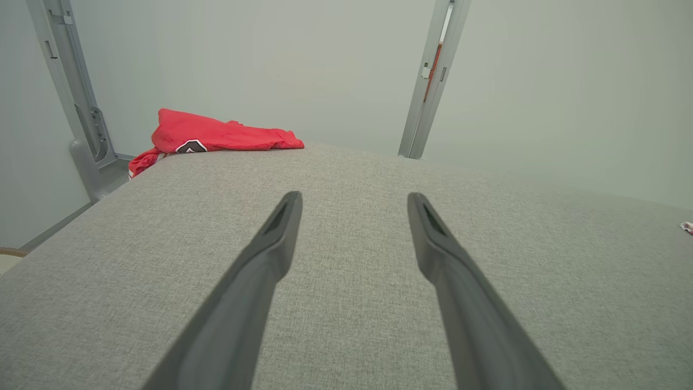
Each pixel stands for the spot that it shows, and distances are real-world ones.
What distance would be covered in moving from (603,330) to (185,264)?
0.368 meters

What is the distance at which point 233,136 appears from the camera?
43.6cm

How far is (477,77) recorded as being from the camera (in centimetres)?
67.7

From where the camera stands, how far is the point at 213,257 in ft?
0.772

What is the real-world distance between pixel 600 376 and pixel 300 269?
0.817ft

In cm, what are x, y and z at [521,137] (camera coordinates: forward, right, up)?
(73.9, 49.9, 13.4)

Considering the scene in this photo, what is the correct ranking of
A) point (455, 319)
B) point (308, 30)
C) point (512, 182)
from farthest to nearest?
point (308, 30) → point (512, 182) → point (455, 319)

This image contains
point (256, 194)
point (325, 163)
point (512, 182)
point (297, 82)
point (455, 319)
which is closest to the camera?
point (455, 319)

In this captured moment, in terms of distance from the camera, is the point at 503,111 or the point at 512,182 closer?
the point at 512,182

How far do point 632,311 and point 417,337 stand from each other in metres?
0.223

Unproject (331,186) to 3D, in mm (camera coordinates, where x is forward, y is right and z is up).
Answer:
(349, -18, -1)

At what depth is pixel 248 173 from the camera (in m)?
0.360

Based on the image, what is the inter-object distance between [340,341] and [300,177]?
0.217 m

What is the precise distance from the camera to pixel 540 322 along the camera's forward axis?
21.8 centimetres

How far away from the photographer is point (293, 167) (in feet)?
1.254

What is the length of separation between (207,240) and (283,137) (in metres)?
0.251

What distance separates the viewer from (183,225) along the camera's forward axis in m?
0.265

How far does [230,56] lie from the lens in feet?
2.335

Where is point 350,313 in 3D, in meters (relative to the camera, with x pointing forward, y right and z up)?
(0.206, 0.005, -0.100)

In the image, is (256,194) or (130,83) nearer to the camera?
(256,194)

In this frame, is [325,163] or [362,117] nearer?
[325,163]

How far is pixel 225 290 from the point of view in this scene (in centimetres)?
6.6

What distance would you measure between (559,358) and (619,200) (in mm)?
443
